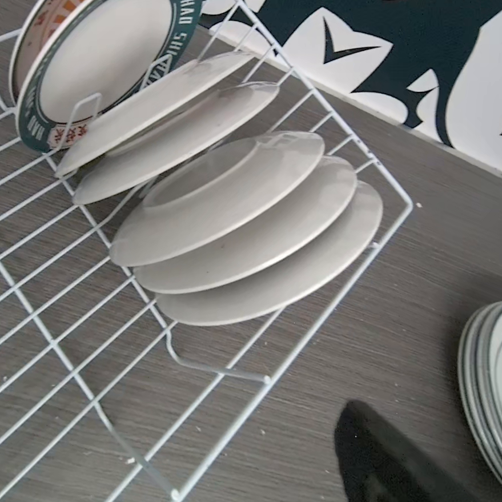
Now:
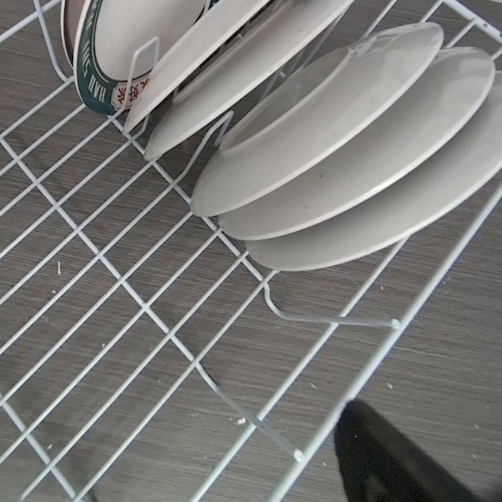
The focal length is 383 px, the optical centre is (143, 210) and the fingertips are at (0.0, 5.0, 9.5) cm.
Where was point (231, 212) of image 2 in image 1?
[146, 265]
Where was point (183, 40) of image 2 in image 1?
[124, 105]
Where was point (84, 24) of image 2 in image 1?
[34, 73]
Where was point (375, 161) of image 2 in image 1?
[267, 240]
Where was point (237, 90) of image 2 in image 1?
[168, 160]
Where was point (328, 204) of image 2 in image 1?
[226, 271]
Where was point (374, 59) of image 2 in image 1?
[276, 153]
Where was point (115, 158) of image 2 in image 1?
[45, 194]
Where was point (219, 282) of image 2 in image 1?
[127, 325]
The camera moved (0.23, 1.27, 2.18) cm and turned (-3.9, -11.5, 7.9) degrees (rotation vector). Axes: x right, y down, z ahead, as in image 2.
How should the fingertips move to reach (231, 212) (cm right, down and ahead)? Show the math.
Same point in image 1: (146, 265)
Lens distortion: small, but non-square pixels can throw off triangulation
Depth ≈ 23.3 cm
Right of the camera = (x − centre x) × depth / focal length = (231 − 143) × 23.3 / 383 = 5.4 cm
Down from the camera = (y − centre y) × depth / focal length = (212 − 210) × 23.3 / 383 = 0.1 cm
Offset = (right, down, depth) − fingertips = (5.4, 0.1, 23.3) − (0.0, 5.0, 9.5) = (5.4, -4.9, 13.8) cm
Is that point where the fingertips would close? no
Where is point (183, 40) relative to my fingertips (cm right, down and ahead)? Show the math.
Same point in image 1: (124, 105)
Lens distortion: small, but non-square pixels can throw off triangulation
Depth ≈ 24.0 cm
Right of the camera ≈ 2.5 cm
Down from the camera ≈ -10.0 cm
Offset = (right, down, depth) − fingertips = (2.5, -10.0, 24.0) − (0.0, 5.0, 9.5) = (2.5, -15.0, 14.5) cm
Is that point where the fingertips would close? no
